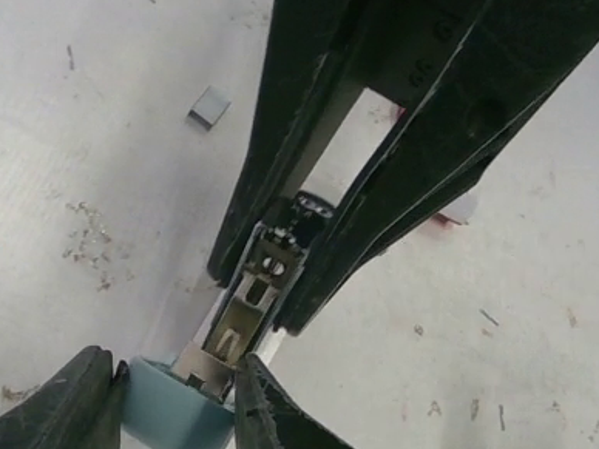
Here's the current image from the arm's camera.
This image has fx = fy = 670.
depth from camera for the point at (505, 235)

~39 centimetres

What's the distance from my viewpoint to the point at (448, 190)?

~18 centimetres

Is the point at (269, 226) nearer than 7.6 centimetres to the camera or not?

No

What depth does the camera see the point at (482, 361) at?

~34 centimetres

